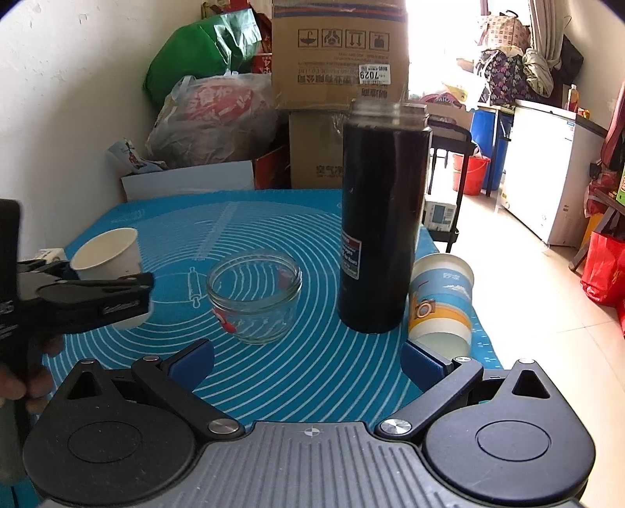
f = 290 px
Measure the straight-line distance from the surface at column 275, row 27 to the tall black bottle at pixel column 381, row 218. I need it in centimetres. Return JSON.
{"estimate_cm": 46}
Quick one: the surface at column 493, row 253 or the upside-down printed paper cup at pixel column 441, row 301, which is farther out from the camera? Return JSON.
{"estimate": "surface at column 493, row 253"}
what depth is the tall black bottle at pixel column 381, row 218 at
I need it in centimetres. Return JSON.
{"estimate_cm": 20}
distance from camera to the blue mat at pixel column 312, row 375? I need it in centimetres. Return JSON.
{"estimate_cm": 22}
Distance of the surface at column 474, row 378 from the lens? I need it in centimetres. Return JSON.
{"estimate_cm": 8}
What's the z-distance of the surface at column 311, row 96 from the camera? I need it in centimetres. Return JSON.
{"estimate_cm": 46}
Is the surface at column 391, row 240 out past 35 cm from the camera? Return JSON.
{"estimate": false}
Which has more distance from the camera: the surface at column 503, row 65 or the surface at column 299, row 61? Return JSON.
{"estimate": "surface at column 503, row 65"}
